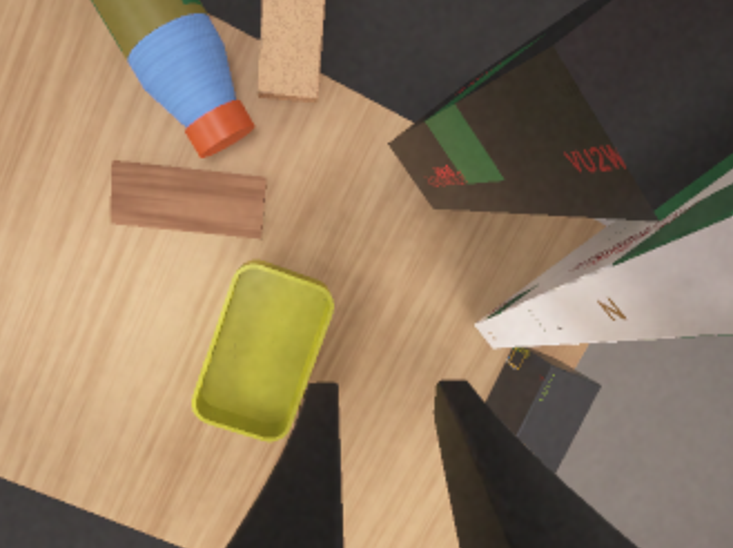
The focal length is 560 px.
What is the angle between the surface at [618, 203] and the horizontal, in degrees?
90 deg

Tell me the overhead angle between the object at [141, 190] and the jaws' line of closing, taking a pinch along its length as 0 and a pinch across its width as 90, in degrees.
7 deg

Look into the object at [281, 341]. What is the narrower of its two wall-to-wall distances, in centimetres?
4.9 cm

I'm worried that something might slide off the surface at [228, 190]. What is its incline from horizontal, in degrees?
0 deg

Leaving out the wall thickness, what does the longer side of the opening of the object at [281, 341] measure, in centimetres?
8.3 cm

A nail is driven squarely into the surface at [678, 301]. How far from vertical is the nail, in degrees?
90 deg

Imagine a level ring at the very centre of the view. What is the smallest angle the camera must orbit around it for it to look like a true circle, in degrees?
11 deg

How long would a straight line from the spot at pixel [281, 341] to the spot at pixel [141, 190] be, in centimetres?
10.6 cm

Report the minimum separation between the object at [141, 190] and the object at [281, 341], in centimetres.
1.1 cm

